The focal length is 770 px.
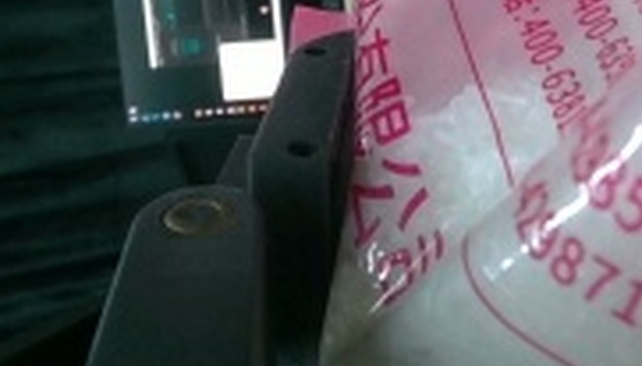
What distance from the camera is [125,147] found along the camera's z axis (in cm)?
238.0

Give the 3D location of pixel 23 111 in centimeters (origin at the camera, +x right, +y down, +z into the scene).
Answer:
(-86.6, -21.7, 239.0)

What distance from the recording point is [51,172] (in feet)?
7.967

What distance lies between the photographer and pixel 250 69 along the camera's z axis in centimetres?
196.6

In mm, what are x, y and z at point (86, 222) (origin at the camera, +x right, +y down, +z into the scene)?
(-691, 109, 2454)

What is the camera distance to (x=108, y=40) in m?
2.302

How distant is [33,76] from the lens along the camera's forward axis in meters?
2.358

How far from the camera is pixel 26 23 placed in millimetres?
2317

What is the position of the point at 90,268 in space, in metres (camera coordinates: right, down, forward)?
(-0.685, 0.249, 2.486)

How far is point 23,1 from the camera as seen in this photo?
2301mm

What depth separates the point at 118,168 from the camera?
240.0 cm

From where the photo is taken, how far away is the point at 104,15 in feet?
7.488
